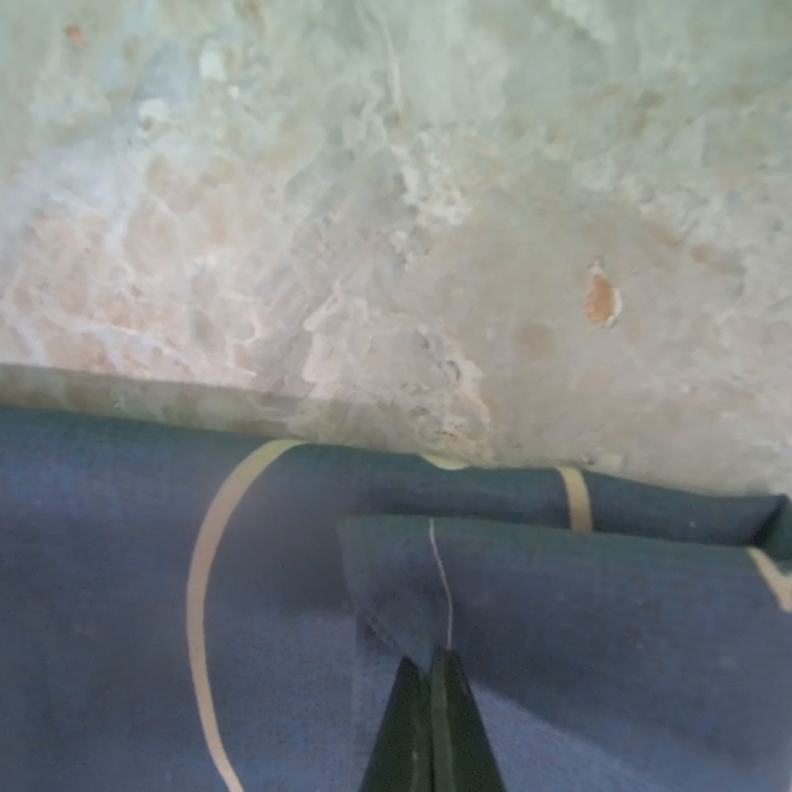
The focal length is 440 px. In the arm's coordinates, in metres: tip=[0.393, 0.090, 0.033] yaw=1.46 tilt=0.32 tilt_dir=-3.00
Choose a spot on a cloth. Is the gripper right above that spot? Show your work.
Cloth: at (8, 542)
Spot straight below the gripper: (440, 613)
Offset right in the image: about -0.105 m
Offset up in the image: about 0.018 m
Image right, in the arm's axes = (cos(yaw), sin(yaw)) = (cos(1.46), sin(1.46)) = (0.111, 0.994)
Image up, in the arm's axes = (-sin(yaw), cos(yaw)) = (-0.994, 0.111)
Move = offset right * image right + offset up * image up = -0.105 * (0.111, 0.994) + 0.018 * (-0.994, 0.111) = (-0.030, -0.102) m
Goal = tip + move = (0.393, 0.090) + (-0.030, -0.102) = (0.363, -0.012) m
Distance to move = sqrt((-0.030)^2 + (-0.102)^2) = 0.106 m
Lined up (within 0.02 m)? 0.106 >= 0.02, so no
